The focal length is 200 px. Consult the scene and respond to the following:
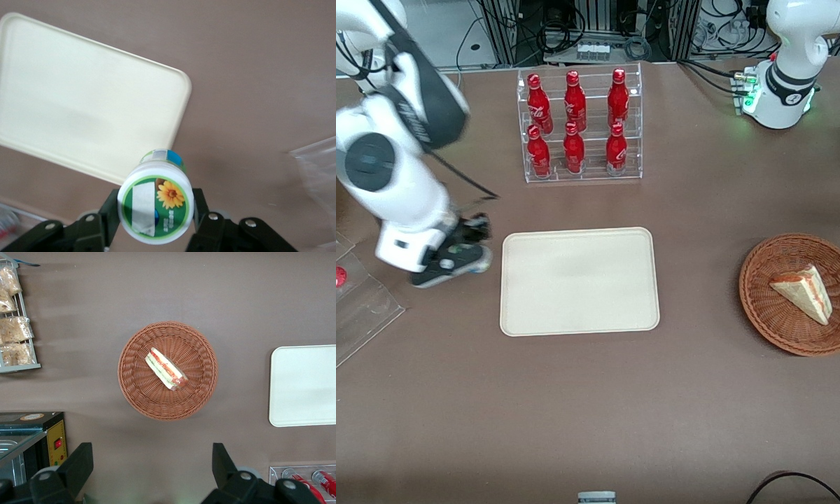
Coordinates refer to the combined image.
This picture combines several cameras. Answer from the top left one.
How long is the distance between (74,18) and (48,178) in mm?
343

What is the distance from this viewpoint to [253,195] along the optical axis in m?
0.436

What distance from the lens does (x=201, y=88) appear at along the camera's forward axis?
39.6cm

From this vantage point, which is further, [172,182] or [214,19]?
[214,19]

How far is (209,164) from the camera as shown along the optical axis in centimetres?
42.7

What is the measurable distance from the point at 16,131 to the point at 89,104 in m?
0.177

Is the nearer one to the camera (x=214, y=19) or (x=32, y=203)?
(x=214, y=19)

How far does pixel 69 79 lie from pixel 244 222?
41.3cm

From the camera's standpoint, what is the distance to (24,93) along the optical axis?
414mm

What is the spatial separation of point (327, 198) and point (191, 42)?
43.3cm

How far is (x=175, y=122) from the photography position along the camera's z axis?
1.348 feet

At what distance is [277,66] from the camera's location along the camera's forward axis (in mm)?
381

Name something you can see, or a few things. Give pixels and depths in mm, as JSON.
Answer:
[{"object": "green gum", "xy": [156, 202], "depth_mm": 135}, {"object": "tray", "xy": [83, 100], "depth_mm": 411}]

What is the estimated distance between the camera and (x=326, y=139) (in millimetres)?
403

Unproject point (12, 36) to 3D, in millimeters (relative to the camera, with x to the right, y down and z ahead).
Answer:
(-309, -176, 393)

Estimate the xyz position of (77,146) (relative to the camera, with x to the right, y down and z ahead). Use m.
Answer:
(-0.201, 0.044, 0.432)

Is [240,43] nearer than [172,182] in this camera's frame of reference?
No

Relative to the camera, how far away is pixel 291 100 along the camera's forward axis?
0.392m
